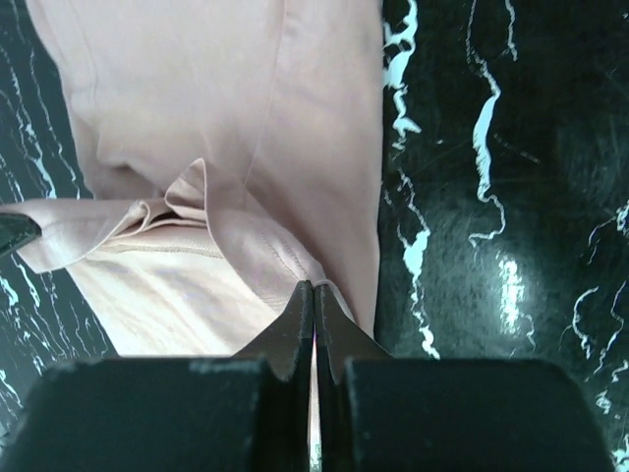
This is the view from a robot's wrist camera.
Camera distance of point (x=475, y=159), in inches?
The camera is 7.3in from point (x=475, y=159).

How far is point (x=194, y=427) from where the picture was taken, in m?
0.031m or so.

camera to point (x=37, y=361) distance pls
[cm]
Looks like 49.0cm.

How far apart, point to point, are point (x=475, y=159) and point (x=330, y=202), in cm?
Estimated: 7.6cm.

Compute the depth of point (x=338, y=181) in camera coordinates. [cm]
It's about 20.7cm away.

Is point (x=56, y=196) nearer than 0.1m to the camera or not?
No.

